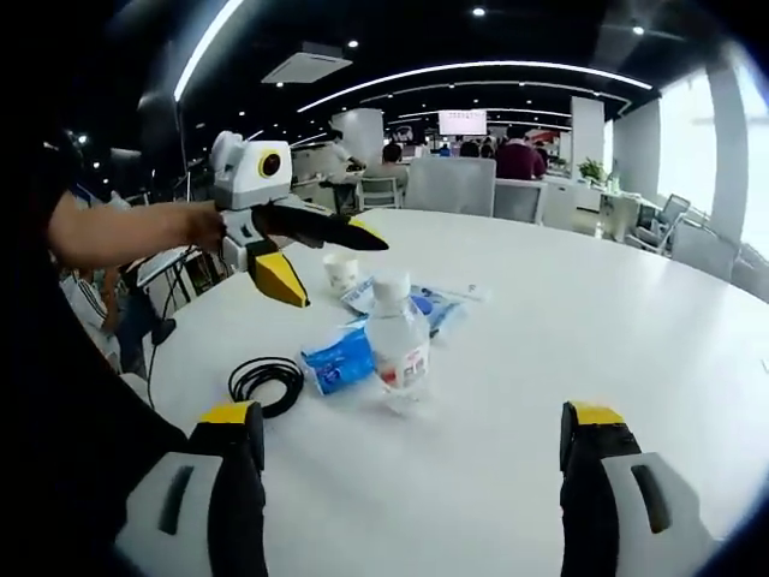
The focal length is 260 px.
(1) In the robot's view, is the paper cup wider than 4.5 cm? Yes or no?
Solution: yes
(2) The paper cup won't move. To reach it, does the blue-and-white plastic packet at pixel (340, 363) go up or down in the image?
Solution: up
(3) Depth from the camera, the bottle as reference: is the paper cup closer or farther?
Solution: farther
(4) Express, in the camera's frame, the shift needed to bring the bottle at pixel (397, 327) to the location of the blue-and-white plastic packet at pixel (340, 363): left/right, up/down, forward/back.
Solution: 8.2 cm left / 6.6 cm down / 11.1 cm forward
